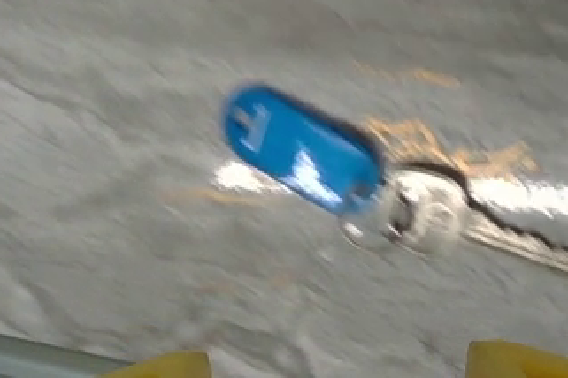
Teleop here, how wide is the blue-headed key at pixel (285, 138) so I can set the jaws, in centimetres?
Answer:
2.3
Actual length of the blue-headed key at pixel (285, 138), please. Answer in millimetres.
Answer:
48
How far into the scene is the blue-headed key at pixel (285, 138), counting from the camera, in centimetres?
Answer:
18.8
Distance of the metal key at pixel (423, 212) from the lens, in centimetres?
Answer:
18.1
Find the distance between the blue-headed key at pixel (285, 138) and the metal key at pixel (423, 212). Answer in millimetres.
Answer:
42
